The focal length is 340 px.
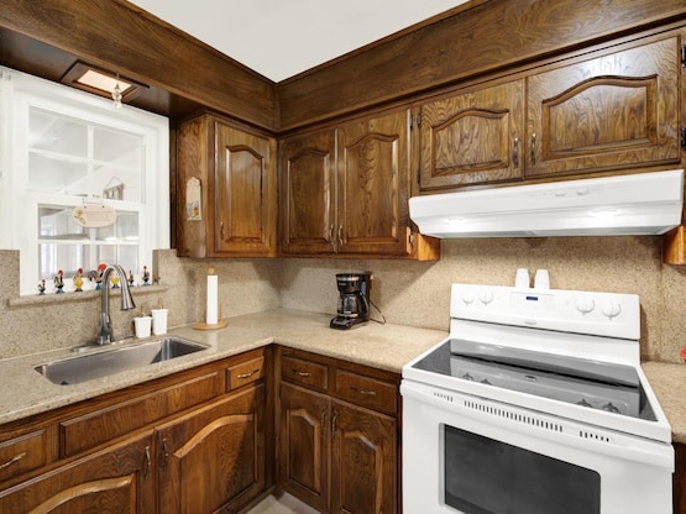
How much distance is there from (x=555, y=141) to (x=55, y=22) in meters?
1.99

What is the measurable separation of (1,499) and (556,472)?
164 cm

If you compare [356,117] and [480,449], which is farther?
[356,117]

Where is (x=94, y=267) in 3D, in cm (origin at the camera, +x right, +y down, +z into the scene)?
(-128, 5, 179)

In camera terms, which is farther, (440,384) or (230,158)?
(230,158)

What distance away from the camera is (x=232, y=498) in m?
1.66

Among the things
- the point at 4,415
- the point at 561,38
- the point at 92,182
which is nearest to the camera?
the point at 4,415

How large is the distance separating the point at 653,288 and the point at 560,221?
0.52 meters

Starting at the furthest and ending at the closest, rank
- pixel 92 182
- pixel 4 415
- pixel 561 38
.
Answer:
pixel 92 182, pixel 561 38, pixel 4 415

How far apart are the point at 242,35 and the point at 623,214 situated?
6.10 ft

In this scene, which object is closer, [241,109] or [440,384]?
[440,384]

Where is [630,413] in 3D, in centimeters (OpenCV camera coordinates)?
(82, 45, 97)

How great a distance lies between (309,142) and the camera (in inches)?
82.6

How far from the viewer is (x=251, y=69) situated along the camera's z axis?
2074 millimetres

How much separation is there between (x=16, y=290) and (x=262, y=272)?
4.38 feet

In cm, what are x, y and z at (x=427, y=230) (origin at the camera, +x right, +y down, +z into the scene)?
(41, -13, 164)

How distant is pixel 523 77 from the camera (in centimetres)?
140

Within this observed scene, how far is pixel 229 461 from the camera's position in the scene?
164cm

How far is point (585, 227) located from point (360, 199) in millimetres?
1036

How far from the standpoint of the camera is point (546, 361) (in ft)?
4.61

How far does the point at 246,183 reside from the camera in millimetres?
2097

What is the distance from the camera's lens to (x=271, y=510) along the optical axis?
5.91 ft

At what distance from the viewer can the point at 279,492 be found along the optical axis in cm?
191
